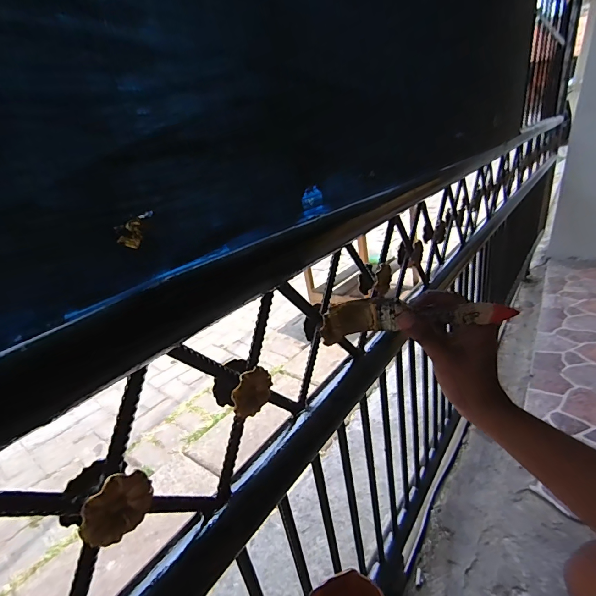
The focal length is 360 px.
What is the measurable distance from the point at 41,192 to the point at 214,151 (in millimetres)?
93

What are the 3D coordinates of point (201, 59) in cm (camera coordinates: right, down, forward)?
(-5.0, -12.3, 20.5)

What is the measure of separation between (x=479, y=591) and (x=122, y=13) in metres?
0.977

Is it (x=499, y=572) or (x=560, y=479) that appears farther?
(x=499, y=572)

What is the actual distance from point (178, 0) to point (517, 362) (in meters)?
1.469

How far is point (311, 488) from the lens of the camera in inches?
43.54

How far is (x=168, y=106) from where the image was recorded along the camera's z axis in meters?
0.195

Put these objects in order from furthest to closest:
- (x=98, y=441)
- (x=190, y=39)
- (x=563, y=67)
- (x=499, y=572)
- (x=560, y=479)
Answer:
(x=563, y=67) > (x=98, y=441) > (x=499, y=572) > (x=560, y=479) > (x=190, y=39)

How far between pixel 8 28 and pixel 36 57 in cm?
1.0

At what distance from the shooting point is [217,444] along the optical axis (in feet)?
4.613

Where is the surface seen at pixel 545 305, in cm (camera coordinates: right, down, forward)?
(117.8, 3.7, 165.6)

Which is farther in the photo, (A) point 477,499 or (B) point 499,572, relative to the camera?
(A) point 477,499

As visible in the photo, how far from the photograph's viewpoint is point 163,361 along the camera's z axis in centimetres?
190.8

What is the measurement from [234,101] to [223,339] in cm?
193.5

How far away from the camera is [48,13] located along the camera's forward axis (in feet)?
0.496

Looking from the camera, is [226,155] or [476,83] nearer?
[226,155]

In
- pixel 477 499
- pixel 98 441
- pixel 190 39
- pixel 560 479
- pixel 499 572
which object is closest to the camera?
pixel 190 39

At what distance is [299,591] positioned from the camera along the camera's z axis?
0.823 metres

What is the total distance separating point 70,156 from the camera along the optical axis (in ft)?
0.541

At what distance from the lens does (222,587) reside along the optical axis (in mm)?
888

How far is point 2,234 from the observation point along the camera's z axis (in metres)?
0.148

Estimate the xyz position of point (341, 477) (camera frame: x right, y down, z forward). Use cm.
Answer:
(13.6, 55.5, 108.1)

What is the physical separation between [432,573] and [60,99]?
96.1 centimetres
